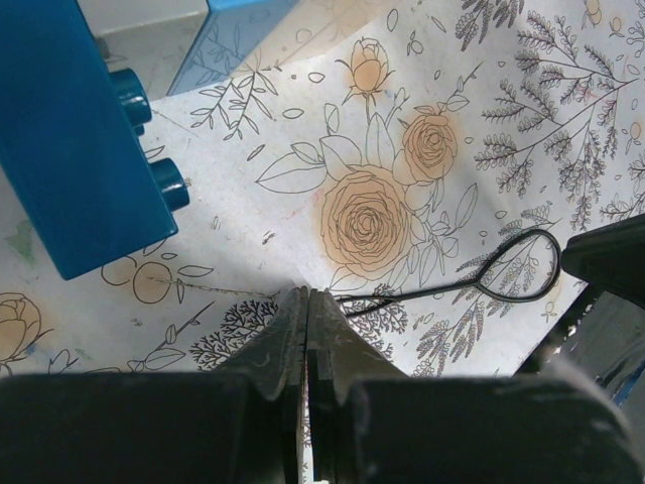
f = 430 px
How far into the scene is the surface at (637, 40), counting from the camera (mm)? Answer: The surface at (637, 40) sits about 225 millimetres away.
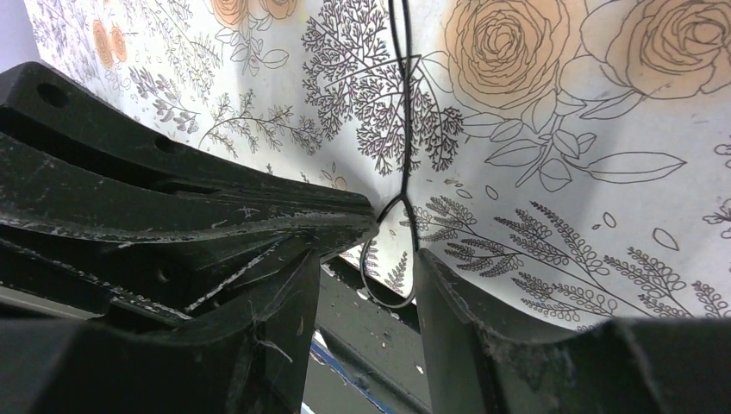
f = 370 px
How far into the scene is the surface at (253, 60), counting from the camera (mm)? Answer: The surface at (253, 60) sits about 188 millimetres away.
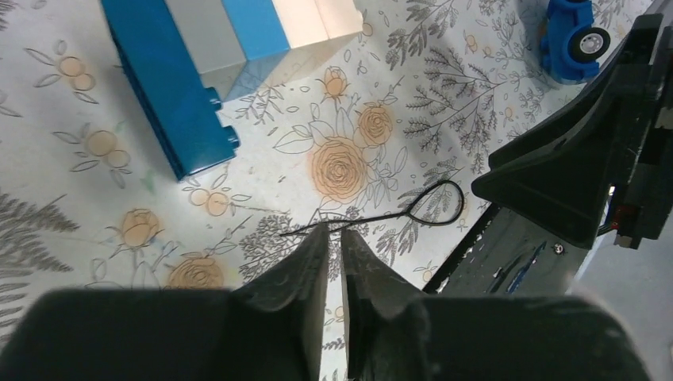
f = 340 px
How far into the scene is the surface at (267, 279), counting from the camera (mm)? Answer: The surface at (267, 279) sits about 87 millimetres away.
